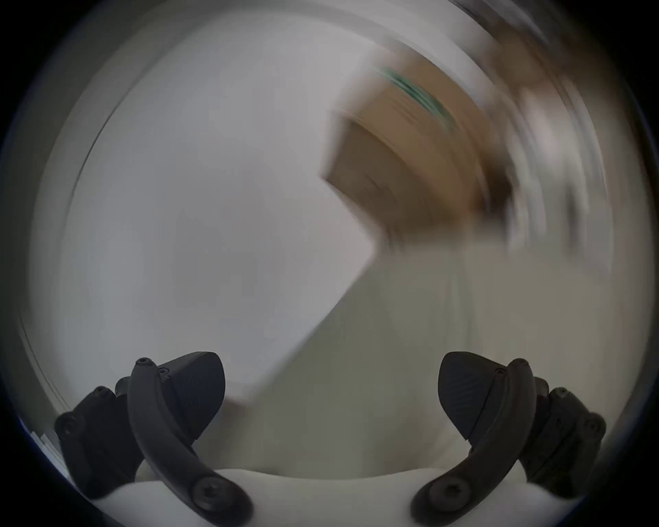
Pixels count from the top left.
What's the distance from my viewpoint to pixel (319,108)? Round it. Reply in plain English.
It's about 0.66 meters away.
I want to know how far pixel (320,112) is from the camera. Round it. Reply in plain English.
0.66 meters from the camera.
Please compute the straight-line distance between pixel (319,108) and pixel (320,112). Round it. Reply in plain English.
It comes to 0.02 meters.
